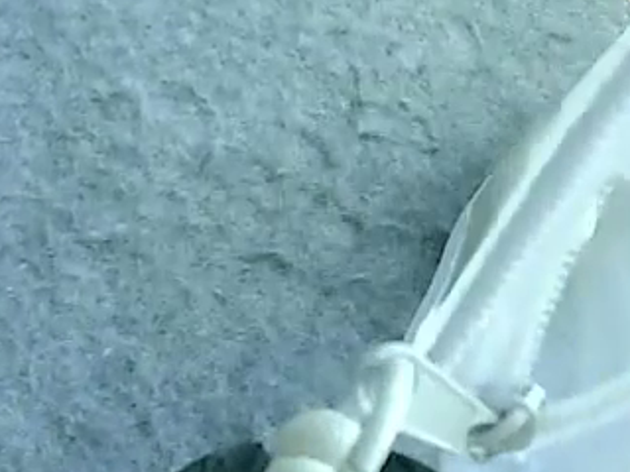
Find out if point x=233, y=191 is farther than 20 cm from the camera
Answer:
Yes.
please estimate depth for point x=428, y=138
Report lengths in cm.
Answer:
31.0 cm.
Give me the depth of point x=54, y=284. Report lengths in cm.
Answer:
24.6 cm.
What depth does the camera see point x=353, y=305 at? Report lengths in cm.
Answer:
27.0 cm.
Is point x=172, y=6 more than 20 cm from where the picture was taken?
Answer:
Yes.
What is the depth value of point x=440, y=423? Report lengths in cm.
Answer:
11.9 cm.
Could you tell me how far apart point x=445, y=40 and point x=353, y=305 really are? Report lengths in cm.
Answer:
12.0 cm.
